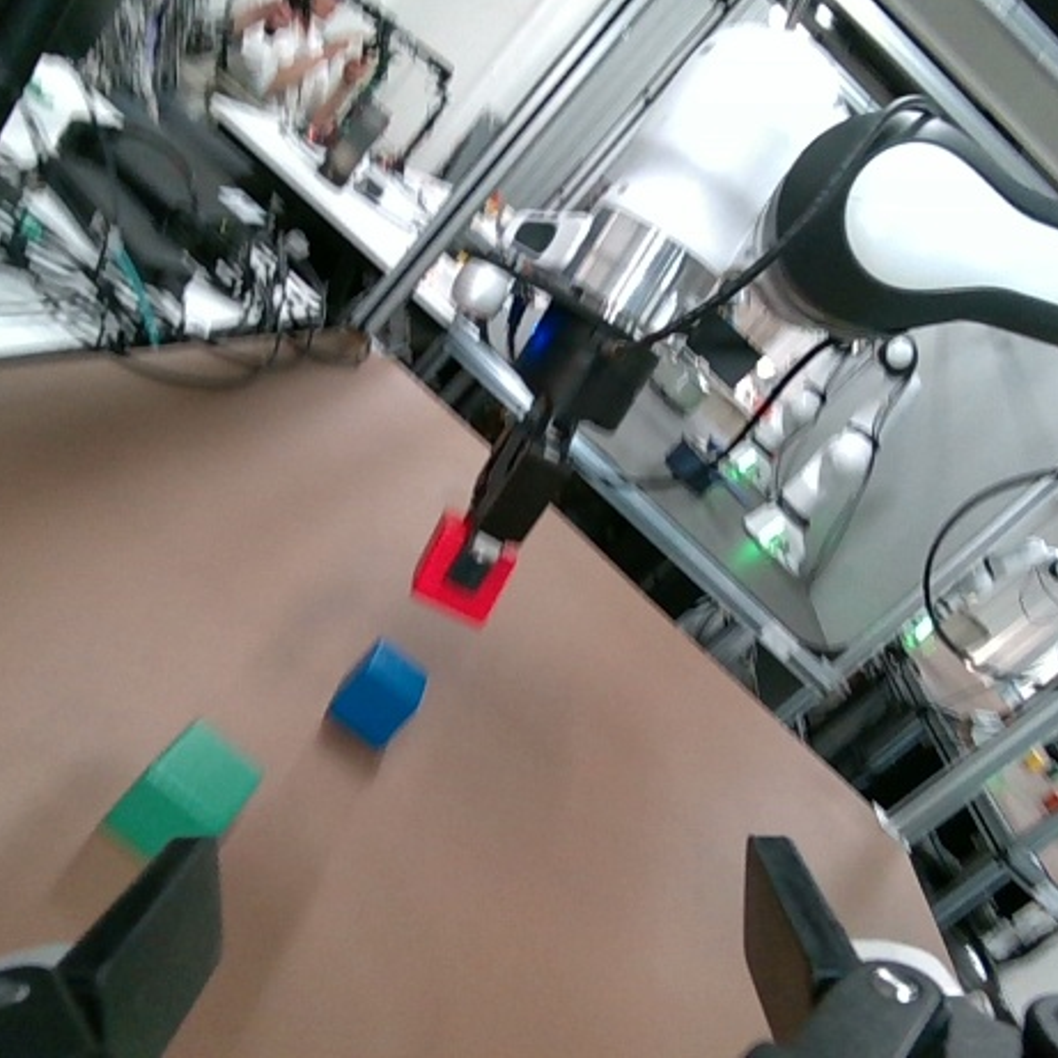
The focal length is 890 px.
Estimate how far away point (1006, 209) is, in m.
0.451
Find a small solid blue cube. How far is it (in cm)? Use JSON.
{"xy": [379, 696], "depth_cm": 64.2}
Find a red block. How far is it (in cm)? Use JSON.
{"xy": [434, 588], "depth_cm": 62.3}
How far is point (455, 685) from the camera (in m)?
0.810
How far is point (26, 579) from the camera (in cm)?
53.8
